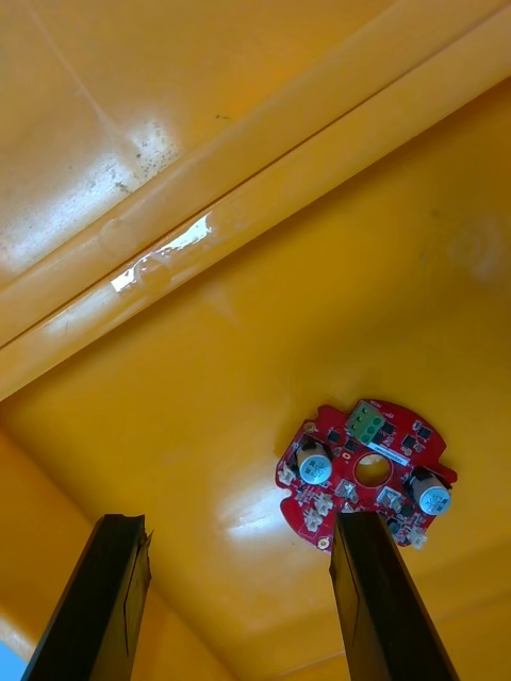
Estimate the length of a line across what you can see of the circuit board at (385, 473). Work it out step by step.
Real size ≈ 9.5 cm
Edges: (276, 478), (453, 471)
Size in the image = √((453 - 276)² + (478 - 471)²) = 177 px
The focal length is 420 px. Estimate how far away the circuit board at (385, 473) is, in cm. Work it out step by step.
Depth = focal length × real size / size in the image = 420 × 9.5 / 177 = 22.5 cm
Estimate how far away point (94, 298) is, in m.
0.135
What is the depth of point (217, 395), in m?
0.218
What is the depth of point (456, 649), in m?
0.264
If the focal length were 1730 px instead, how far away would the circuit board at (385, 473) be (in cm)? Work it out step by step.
Depth = focal length × real size / size in the image = 1730 × 9.5 / 177 = 92.9 cm
